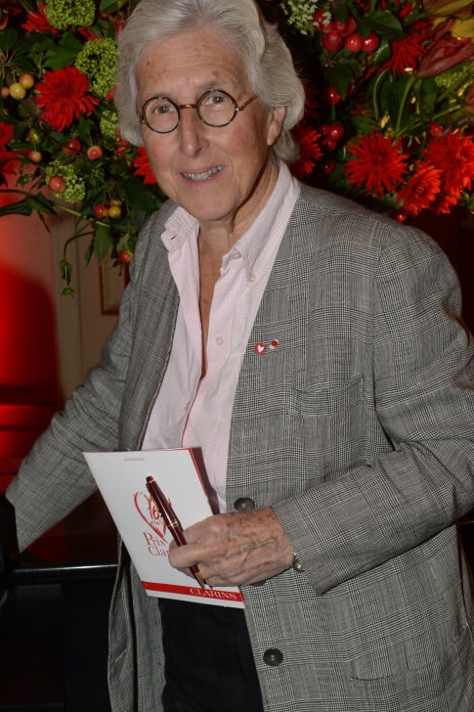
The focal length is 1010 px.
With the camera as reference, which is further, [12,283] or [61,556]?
[12,283]

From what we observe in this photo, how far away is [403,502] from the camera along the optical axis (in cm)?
127

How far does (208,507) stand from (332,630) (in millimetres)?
235

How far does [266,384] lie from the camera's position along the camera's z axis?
4.44 ft

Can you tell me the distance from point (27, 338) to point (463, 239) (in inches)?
101

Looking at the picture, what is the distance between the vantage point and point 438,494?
1.27 metres

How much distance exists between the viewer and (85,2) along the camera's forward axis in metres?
1.60

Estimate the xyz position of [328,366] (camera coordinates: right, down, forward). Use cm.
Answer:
(12, 1, 132)

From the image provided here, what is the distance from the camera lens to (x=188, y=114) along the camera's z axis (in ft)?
4.55

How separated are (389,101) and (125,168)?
0.47 m

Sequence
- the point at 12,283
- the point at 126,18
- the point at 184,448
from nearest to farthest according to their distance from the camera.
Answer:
the point at 184,448, the point at 126,18, the point at 12,283

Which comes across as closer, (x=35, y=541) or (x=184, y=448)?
(x=184, y=448)

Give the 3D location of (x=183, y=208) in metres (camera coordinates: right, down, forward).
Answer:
(-0.08, -0.23, 1.54)

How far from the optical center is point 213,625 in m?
1.43

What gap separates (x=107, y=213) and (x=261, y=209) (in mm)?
391

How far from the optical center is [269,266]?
1426 mm

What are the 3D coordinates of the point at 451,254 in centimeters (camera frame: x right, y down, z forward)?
(73, -35, 345)

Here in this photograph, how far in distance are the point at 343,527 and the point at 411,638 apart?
0.19m

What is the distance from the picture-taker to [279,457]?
1.33 m

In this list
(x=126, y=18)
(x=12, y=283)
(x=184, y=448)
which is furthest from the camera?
(x=12, y=283)

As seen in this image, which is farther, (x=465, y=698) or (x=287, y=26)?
(x=287, y=26)

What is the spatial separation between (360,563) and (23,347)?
13.5 ft

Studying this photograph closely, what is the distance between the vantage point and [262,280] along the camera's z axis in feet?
4.68
